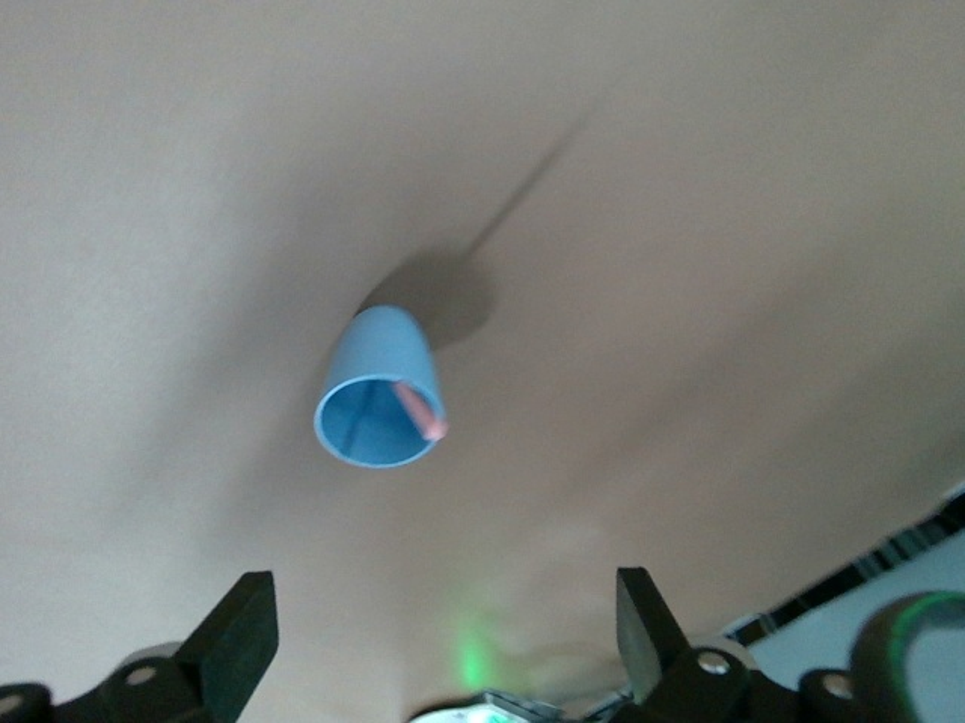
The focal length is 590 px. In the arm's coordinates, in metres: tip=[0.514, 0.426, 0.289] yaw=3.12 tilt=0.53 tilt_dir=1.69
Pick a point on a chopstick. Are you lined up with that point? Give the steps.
Chopstick: at (424, 414)
Where the gripper would land: (429, 203)
Offset right in the image ≈ -0.012 m
Offset up in the image ≈ -0.110 m
Image right, in the arm's axes = (cos(yaw), sin(yaw)) = (cos(3.12), sin(3.12)) = (-1.000, 0.022)
Image up, in the arm's axes = (-sin(yaw), cos(yaw)) = (-0.022, -1.000)
Move = offset right × image right + offset up × image up = -0.012 × (-1.000, 0.022) + (-0.110) × (-0.022, -1.000) = (0.014, 0.110) m
Target = tip + move = (0.514, 0.426) + (0.014, 0.110) = (0.528, 0.536) m
Distance to move = √(0.014² + 0.110²) = 0.111 m
Lined up (within 0.02 m)? 0.111 ≥ 0.02, so no
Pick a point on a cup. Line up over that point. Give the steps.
Cup: at (379, 401)
Where the gripper would land: (429, 203)
Offset right in the image ≈ -0.046 m
Offset up in the image ≈ -0.135 m
Image right, in the arm's axes = (cos(yaw), sin(yaw)) = (cos(3.12), sin(3.12)) = (-1.000, 0.022)
Image up, in the arm's axes = (-sin(yaw), cos(yaw)) = (-0.022, -1.000)
Move = offset right × image right + offset up × image up = -0.046 × (-1.000, 0.022) + (-0.135) × (-0.022, -1.000) = (0.049, 0.134) m
Target = tip + move = (0.514, 0.426) + (0.049, 0.134) = (0.563, 0.560) m
Distance to move = √(0.049² + 0.134²) = 0.143 m
Lined up before the move (within 0.02 m)? 0.143 ≥ 0.02, so no
